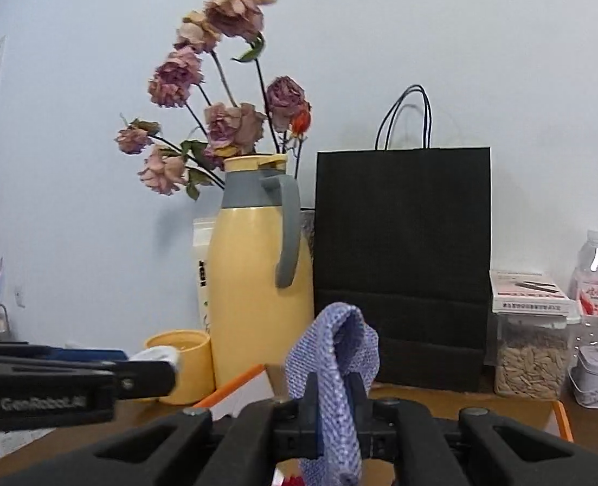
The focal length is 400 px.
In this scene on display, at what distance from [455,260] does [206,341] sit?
0.343 meters

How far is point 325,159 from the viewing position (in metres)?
0.580

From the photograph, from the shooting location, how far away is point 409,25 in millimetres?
590

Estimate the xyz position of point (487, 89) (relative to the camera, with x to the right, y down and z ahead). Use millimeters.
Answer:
(285, -247, 547)

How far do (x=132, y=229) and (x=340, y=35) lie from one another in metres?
0.648

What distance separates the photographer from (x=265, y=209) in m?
0.478

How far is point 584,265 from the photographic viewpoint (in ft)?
1.598

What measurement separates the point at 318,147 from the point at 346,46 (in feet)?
0.622

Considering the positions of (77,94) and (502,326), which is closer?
(502,326)

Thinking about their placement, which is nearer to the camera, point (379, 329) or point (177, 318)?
point (379, 329)

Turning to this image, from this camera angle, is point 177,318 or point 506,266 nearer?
point 506,266

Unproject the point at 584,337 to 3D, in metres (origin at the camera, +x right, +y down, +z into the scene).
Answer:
(0.407, 0.125, 0.460)

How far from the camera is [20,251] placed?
4.213 ft

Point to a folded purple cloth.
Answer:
(332, 373)

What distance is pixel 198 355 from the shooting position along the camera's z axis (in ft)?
1.640

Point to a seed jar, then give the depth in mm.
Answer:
(531,356), 434 mm

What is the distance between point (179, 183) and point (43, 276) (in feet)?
3.159

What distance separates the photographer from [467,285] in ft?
1.580

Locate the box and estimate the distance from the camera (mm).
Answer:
[557, 416], 285 mm

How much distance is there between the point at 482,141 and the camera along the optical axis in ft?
1.843
